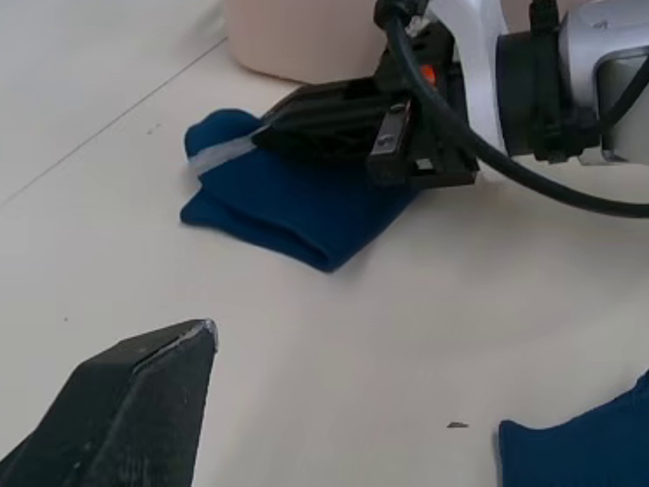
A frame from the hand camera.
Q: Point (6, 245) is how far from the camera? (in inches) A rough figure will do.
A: 12 in
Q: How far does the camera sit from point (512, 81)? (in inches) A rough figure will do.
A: 10 in
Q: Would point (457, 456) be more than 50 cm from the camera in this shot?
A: No
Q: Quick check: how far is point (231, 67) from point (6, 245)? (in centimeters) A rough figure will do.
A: 17 cm
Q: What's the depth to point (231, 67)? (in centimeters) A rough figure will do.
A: 42 cm
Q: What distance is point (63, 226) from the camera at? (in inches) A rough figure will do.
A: 13 in
